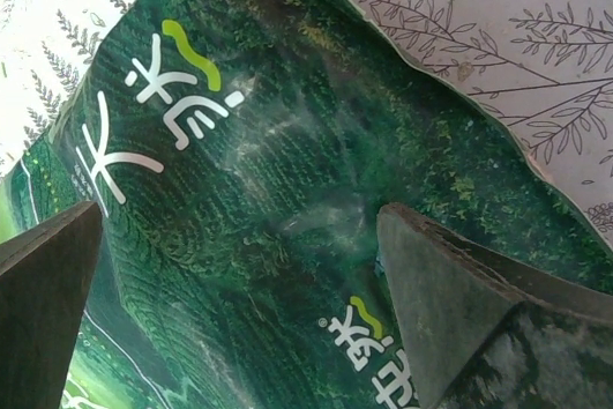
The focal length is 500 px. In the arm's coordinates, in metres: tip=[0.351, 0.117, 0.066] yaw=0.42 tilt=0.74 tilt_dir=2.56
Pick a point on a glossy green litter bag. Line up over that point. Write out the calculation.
Glossy green litter bag: pixel (252, 123)
Spot straight below the gripper: (250, 204)
Offset right in the image ≈ 0.002 m
Offset up in the image ≈ 0.026 m
Image right, in the arm's axes = (cos(yaw), sin(yaw)) = (cos(0.42), sin(0.42)) = (0.913, 0.408)
Image up, in the arm's axes = (-sin(yaw), cos(yaw)) = (-0.408, 0.913)
Move = offset right × image right + offset up × image up = 0.002 × (0.913, 0.408) + 0.026 × (-0.408, 0.913) = (-0.009, 0.025) m
Goal = tip + move = (0.351, 0.117) + (-0.009, 0.025) = (0.342, 0.142) m
Distance to move = √((-0.009)² + 0.025²) = 0.027 m
Lined up before the move (within 0.02 m)? 0.027 ≥ 0.02, so no
